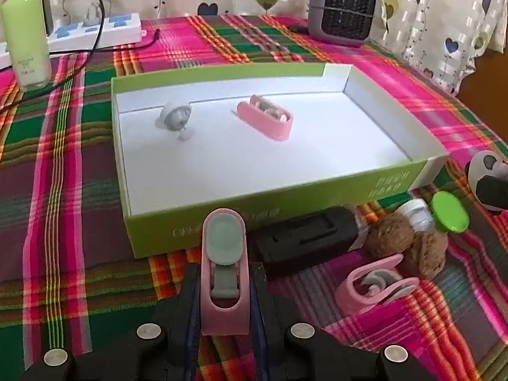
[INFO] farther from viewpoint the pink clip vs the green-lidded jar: The pink clip
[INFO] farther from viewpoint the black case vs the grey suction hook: The grey suction hook
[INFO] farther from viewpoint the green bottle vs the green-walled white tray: The green bottle
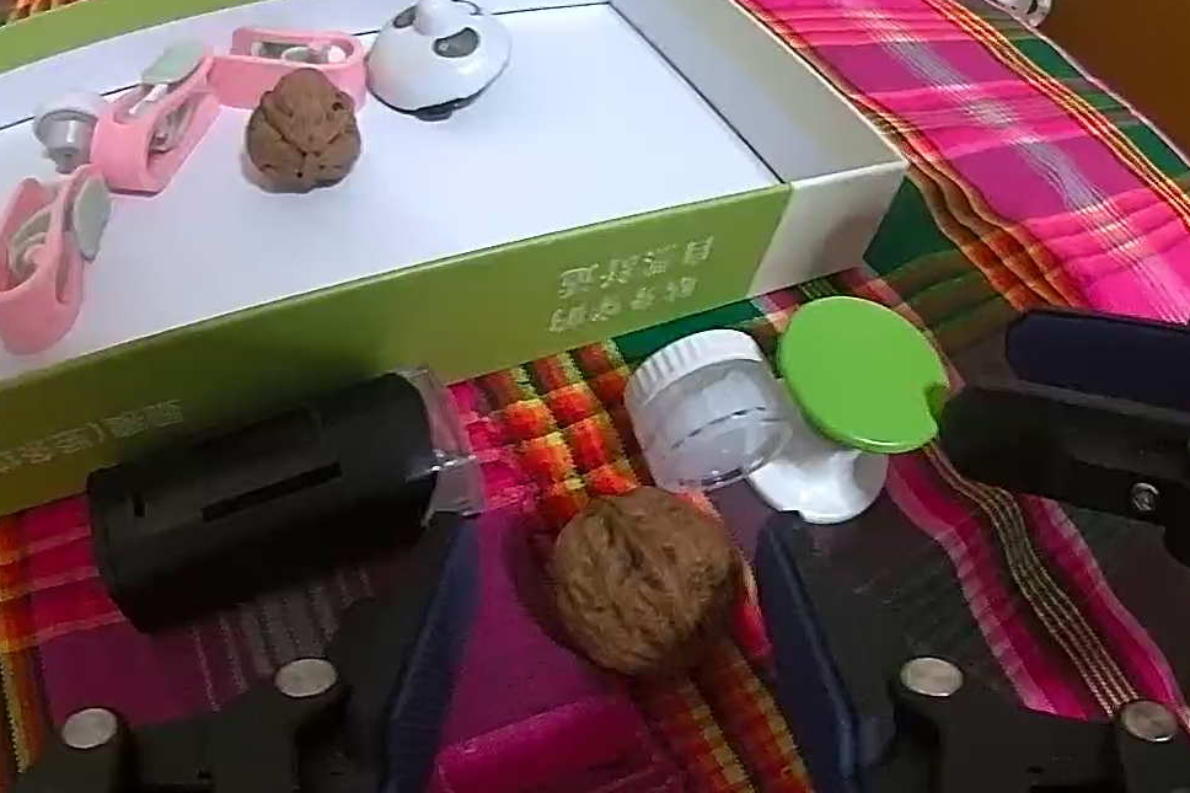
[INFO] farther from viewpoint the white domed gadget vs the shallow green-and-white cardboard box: The white domed gadget
